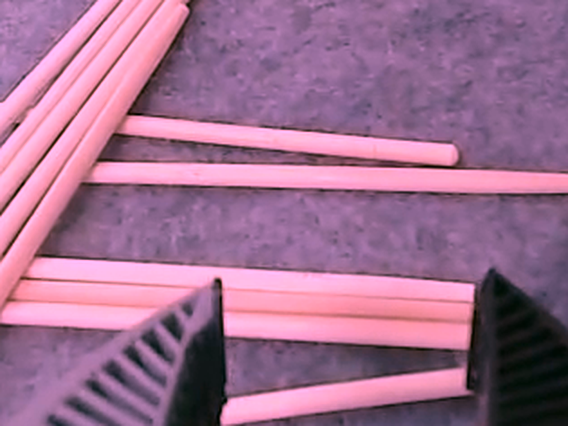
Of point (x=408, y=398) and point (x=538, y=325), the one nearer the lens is point (x=538, y=325).
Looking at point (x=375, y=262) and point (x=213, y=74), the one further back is point (x=213, y=74).
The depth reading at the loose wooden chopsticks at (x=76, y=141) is 8 inches.
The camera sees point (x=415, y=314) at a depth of 7 inches.
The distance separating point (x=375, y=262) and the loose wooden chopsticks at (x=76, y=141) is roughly 3 inches.
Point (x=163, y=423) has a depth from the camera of 4 inches.
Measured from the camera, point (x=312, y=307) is 7 inches away.
